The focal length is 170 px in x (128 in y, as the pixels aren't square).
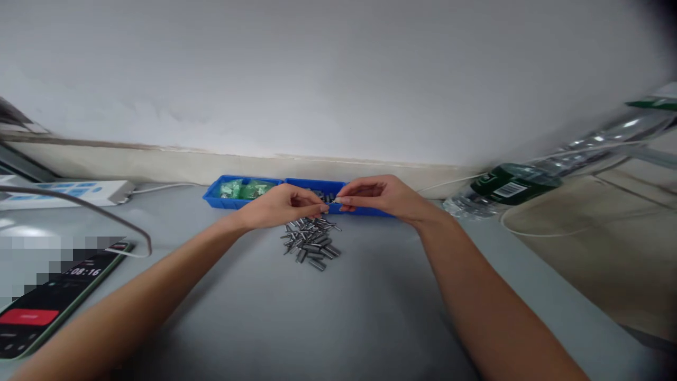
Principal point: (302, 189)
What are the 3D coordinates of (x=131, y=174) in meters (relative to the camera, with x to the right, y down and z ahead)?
(-0.414, -0.048, 0.404)

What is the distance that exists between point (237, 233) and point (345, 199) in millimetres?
159

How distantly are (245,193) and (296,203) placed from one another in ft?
0.443

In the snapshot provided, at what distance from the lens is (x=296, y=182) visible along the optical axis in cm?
39.7

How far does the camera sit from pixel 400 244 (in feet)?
1.043

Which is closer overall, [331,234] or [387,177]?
[387,177]

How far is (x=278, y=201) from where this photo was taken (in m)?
0.222

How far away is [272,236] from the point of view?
12.54 inches

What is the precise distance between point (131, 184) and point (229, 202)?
0.259m

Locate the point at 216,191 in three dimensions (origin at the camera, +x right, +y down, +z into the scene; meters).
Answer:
(-0.187, 0.006, 0.364)

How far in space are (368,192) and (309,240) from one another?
15.8cm

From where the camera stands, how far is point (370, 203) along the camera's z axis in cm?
23.3

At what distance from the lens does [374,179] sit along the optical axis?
0.244 meters

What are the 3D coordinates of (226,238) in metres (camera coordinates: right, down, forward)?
(-0.092, 0.078, 0.201)

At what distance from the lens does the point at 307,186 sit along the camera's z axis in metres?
0.403

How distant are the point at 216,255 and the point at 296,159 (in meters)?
0.259

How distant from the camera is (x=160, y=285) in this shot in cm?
17.7

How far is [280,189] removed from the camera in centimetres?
23.2

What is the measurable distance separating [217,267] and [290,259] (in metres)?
0.117
